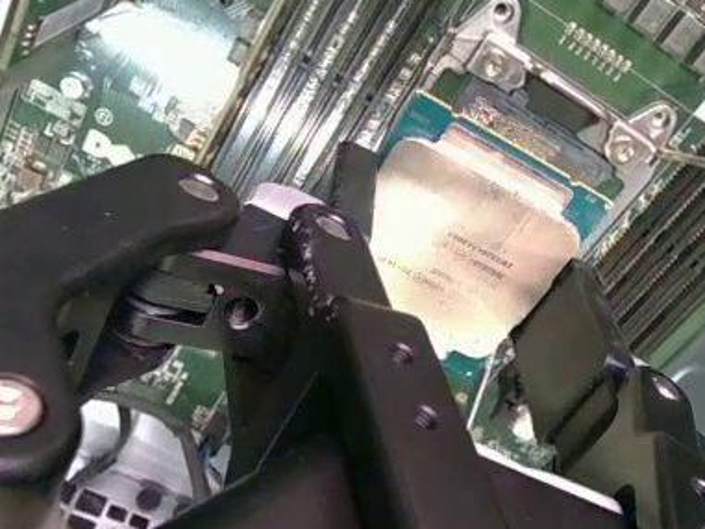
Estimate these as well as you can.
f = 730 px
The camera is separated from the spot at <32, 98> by 22.6 centimeters.
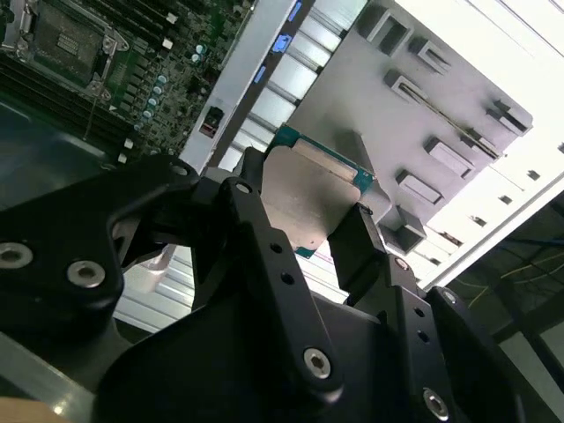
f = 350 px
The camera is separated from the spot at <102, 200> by 7.8 centimeters.
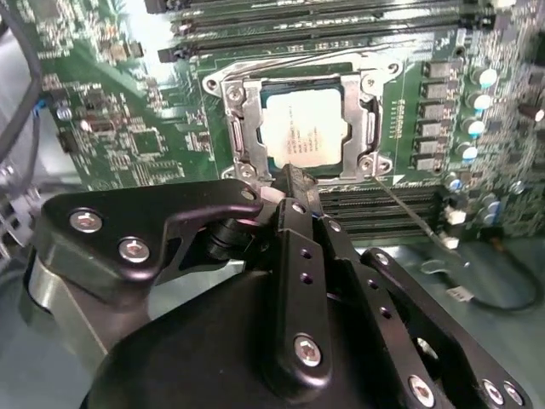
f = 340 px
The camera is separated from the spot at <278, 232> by 10.3 centimeters.
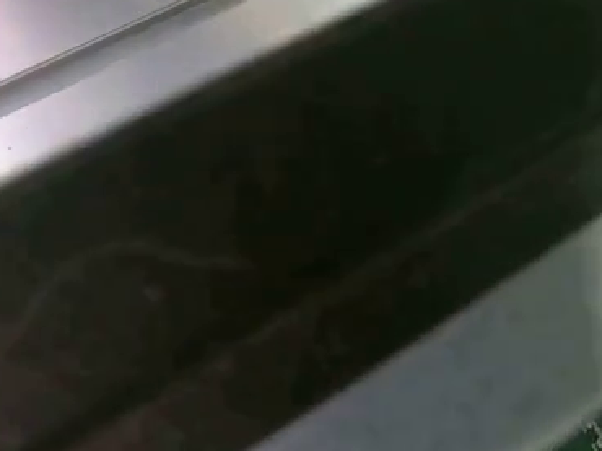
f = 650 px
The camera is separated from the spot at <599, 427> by 18.9 centimeters.
